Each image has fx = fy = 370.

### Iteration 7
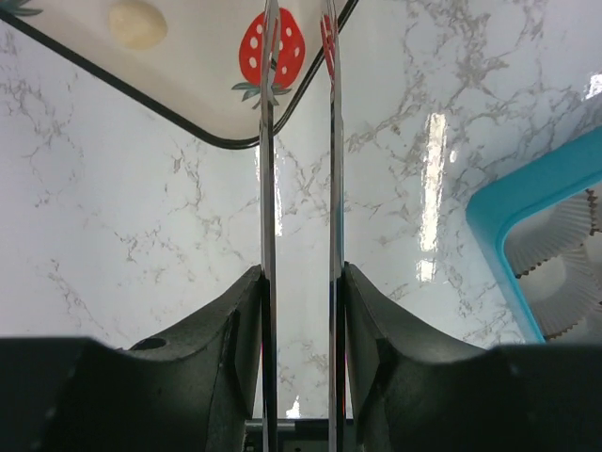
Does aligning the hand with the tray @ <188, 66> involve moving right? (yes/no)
no

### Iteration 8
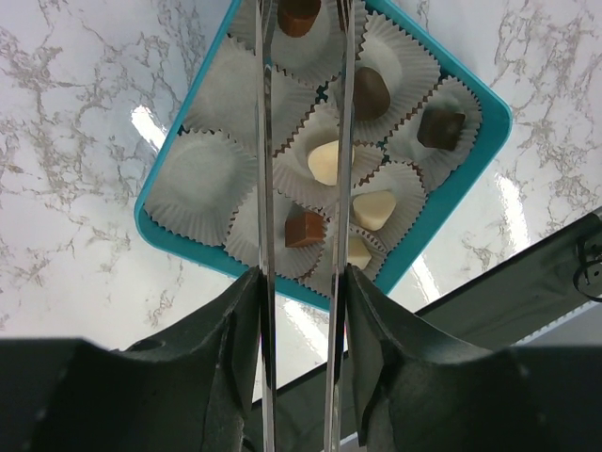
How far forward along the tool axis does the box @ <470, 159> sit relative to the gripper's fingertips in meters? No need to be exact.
0.12

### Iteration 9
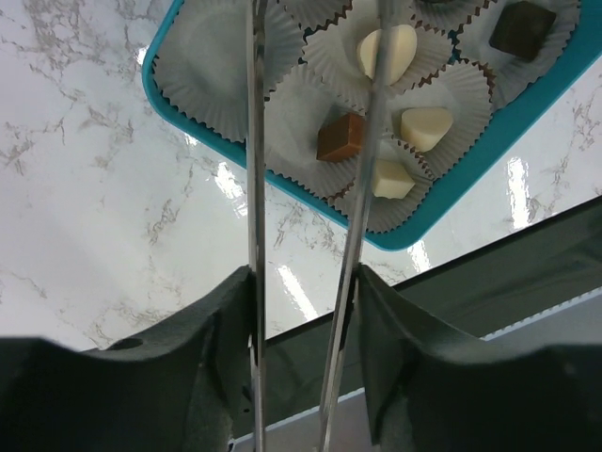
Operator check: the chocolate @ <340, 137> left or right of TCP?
right

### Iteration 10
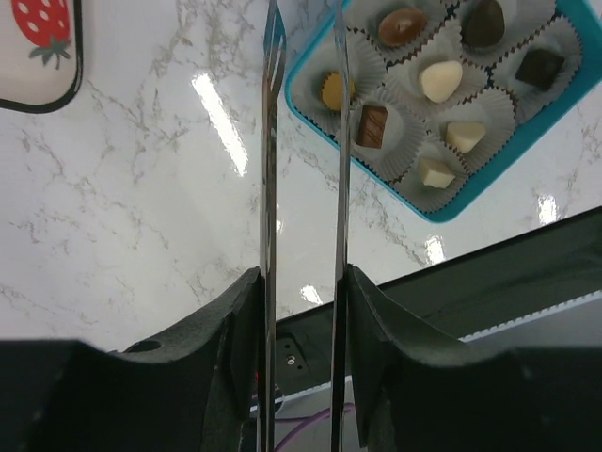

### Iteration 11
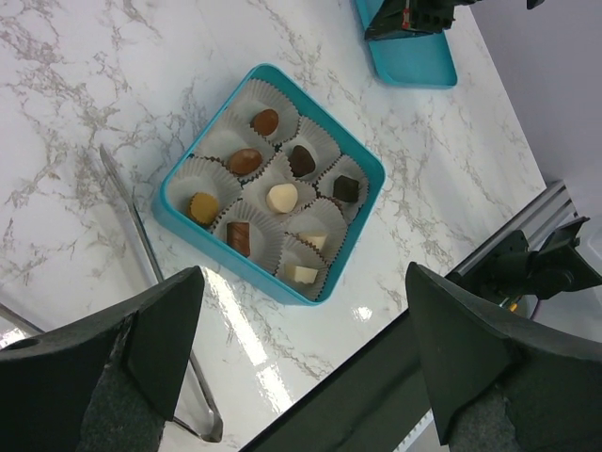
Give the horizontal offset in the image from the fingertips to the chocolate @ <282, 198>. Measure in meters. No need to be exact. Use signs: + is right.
-0.02
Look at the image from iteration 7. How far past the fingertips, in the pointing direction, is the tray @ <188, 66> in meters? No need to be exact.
0.17
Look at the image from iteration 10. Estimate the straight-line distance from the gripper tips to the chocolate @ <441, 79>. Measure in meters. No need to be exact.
0.23
